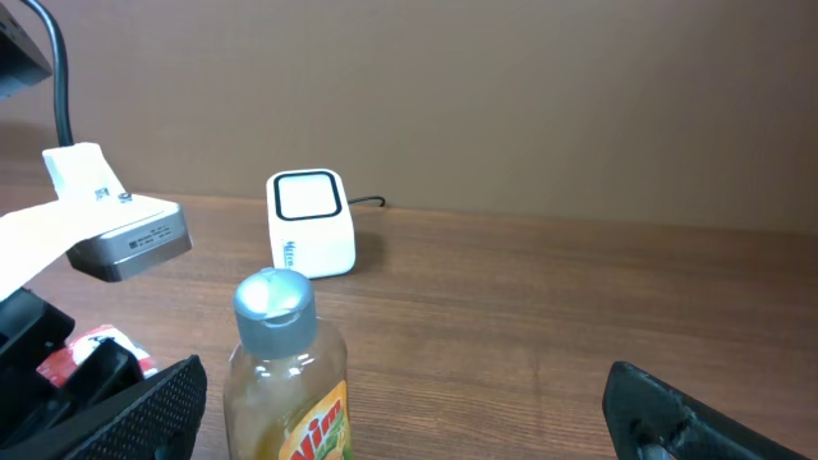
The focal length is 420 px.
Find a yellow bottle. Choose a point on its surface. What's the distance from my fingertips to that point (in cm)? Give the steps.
Where the fingertips would meet: pixel (403, 381), depth ≈ 9.5 cm
Yellow bottle: pixel (285, 385), depth ≈ 16.2 cm
Ahead = object depth - fingertip depth = 16.2 - 9.5 = 6.7 cm
Right of the fingertips ≈ -4.7 cm
Down from the fingertips ≈ 2.7 cm
Straight-line distance = √(ahead² + right² + down²) = √(6.7² + (-4.7)² + 2.7²) = 8.6 cm
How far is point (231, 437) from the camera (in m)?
0.178
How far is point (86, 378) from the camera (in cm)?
14.9
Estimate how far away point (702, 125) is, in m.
0.521
